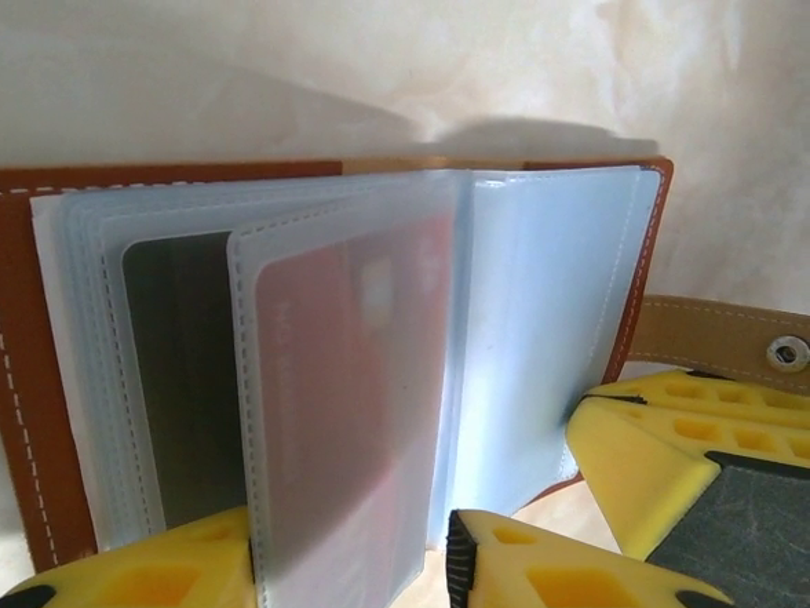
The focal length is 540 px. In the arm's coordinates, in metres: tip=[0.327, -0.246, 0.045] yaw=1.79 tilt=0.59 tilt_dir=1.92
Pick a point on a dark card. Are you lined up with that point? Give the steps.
Dark card: at (183, 372)
Going straight down, the gripper lands at: (358, 526)
Offset right in the picture ≈ -0.024 m
Offset up in the picture ≈ 0.032 m
Picture right, in the arm's axes = (cos(yaw), sin(yaw)) = (cos(1.79), sin(1.79)) = (-0.217, 0.976)
Picture up, in the arm's axes = (-sin(yaw), cos(yaw)) = (-0.976, -0.217)
Move = offset right × picture right + offset up × picture up = -0.024 × (-0.217, 0.976) + 0.032 × (-0.976, -0.217) = (-0.026, -0.030) m
Goal = tip + move = (0.327, -0.246) + (-0.026, -0.030) = (0.301, -0.276) m
Length of the move = √((-0.026)² + (-0.030)²) = 0.040 m
Lined up (within 0.02 m)? 0.040 ≥ 0.02, so no
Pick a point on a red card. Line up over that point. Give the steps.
Red card: at (342, 372)
Going straight down, the gripper lands at: (358, 526)
Offset right in the picture ≈ -0.003 m
Offset up in the picture ≈ 0.031 m
Picture right, in the arm's axes = (cos(yaw), sin(yaw)) = (cos(1.79), sin(1.79)) = (-0.217, 0.976)
Picture up, in the arm's axes = (-sin(yaw), cos(yaw)) = (-0.976, -0.217)
Move = offset right × picture right + offset up × picture up = -0.003 × (-0.217, 0.976) + 0.031 × (-0.976, -0.217) = (-0.030, -0.010) m
Goal = tip + move = (0.327, -0.246) + (-0.030, -0.010) = (0.297, -0.256) m
Length of the move = √((-0.030)² + (-0.010)²) = 0.032 m
Lined up before moving (within 0.02 m)? 0.032 ≥ 0.02, so no
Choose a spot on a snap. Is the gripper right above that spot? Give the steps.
Snap: at (790, 353)
Going straight down, the gripper lands at: (358, 526)
Offset right in the picture ≈ 0.116 m
Offset up in the picture ≈ 0.013 m
Picture right, in the arm's axes = (cos(yaw), sin(yaw)) = (cos(1.79), sin(1.79)) = (-0.217, 0.976)
Picture up, in the arm's axes = (-sin(yaw), cos(yaw)) = (-0.976, -0.217)
Move = offset right × picture right + offset up × picture up = 0.116 × (-0.217, 0.976) + 0.013 × (-0.976, -0.217) = (-0.038, 0.110) m
Goal = tip + move = (0.327, -0.246) + (-0.038, 0.110) = (0.289, -0.136) m
Length of the move = √((-0.038)² + 0.110²) = 0.116 m
Lined up (within 0.02 m)? 0.116 ≥ 0.02, so no
